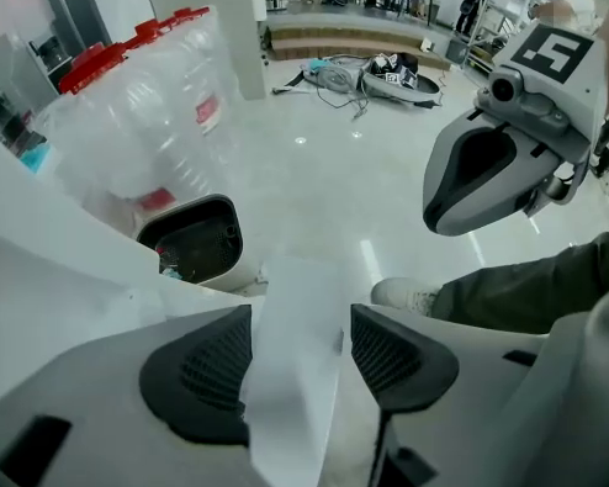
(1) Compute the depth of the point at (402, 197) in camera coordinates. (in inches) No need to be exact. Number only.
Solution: 23
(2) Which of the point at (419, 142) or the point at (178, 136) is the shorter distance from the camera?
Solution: point at (178, 136)
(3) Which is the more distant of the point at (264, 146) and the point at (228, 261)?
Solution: point at (264, 146)
